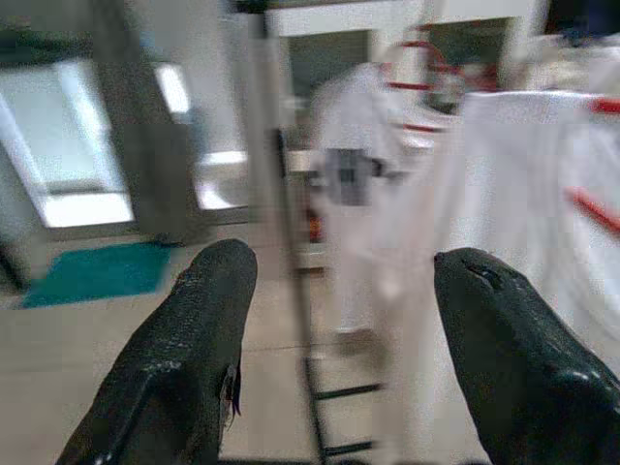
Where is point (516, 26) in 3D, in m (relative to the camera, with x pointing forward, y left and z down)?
(1.011, -0.531, -0.537)

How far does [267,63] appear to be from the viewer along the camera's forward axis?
0.504 metres

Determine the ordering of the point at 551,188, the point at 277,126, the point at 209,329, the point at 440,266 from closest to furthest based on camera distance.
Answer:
the point at 209,329 < the point at 440,266 < the point at 551,188 < the point at 277,126

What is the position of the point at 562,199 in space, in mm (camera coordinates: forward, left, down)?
(307, -197, -27)

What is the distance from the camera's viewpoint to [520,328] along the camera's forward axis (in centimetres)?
6.6

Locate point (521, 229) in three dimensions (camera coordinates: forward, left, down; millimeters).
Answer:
(333, -179, -4)

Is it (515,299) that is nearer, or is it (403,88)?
(515,299)

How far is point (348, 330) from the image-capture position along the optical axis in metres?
0.833

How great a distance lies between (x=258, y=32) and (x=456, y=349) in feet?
1.620

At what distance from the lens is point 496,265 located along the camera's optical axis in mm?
83

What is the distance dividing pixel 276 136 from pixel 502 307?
19.91 inches

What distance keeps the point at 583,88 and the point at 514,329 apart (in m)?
0.665

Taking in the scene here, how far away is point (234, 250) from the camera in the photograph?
100mm

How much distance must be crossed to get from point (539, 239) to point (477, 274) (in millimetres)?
282

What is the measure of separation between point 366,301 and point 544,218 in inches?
19.31

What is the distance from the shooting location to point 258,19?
0.476 metres

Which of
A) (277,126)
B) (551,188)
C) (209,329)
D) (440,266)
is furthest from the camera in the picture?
(277,126)

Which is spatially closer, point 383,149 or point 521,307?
point 521,307

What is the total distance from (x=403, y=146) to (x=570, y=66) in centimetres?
28.6

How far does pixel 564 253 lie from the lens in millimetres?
304

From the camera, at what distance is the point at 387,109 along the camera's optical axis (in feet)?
1.858

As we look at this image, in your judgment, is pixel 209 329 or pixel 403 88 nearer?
pixel 209 329

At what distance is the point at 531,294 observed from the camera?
0.244ft
